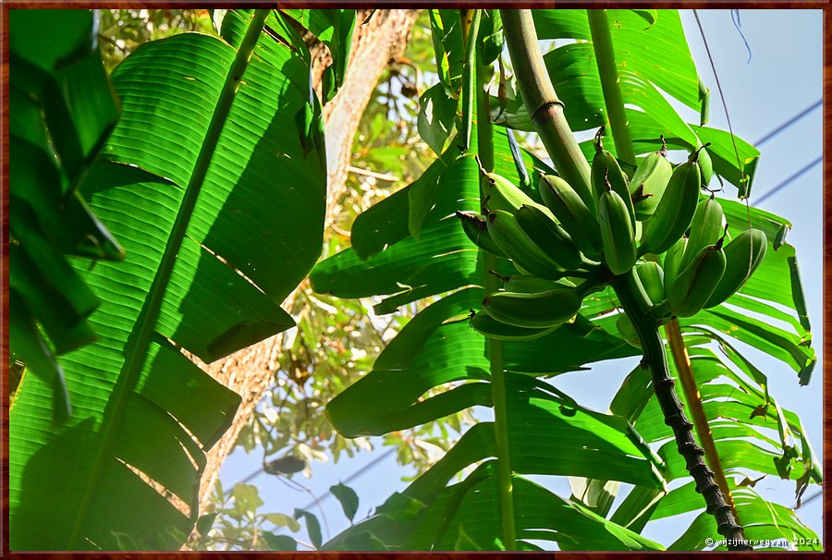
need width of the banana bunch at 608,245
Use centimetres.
Roughly 37.4 centimetres.
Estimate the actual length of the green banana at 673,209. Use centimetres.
Somewhere around 14.1 centimetres.
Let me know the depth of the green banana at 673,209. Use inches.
Maybe 48.2 inches.
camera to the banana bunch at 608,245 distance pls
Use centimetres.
116.9 centimetres, roughly.
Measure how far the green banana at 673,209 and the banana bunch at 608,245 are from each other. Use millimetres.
Around 121 millimetres, point to point.
